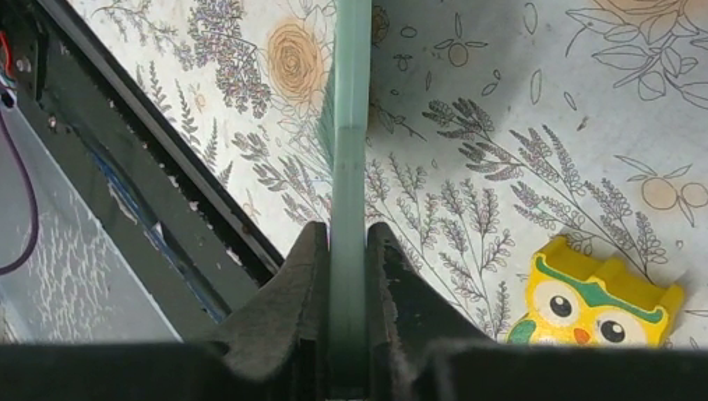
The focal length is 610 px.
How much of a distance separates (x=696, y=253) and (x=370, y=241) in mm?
130

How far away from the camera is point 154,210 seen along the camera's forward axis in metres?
0.449

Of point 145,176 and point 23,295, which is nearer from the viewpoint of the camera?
point 145,176

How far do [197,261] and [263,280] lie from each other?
0.231 feet

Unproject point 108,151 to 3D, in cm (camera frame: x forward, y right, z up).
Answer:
(47.6, -19.5, 3.9)

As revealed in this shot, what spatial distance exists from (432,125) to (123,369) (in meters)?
0.229

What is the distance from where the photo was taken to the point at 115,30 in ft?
1.365

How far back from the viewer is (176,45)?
368mm

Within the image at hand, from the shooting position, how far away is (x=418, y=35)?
0.247m

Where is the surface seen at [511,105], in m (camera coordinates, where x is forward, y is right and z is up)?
(0.227, 0.060, 0.036)

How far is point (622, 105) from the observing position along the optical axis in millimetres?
200

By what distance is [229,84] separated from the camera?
343 millimetres

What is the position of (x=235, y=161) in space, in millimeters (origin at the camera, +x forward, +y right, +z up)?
(362, -71, 24)

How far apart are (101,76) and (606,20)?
381 millimetres

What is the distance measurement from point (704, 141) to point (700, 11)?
4.0 centimetres

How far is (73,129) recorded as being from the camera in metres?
0.501

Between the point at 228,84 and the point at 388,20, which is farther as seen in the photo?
the point at 228,84

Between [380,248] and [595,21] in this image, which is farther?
[595,21]

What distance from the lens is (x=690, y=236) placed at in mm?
198

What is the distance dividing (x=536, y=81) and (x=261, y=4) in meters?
0.154

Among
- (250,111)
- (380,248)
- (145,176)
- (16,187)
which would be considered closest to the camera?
(380,248)

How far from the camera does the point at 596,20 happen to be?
7.74 inches

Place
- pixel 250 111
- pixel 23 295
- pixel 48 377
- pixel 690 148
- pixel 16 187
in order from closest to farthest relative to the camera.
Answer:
pixel 48 377 < pixel 690 148 < pixel 250 111 < pixel 16 187 < pixel 23 295
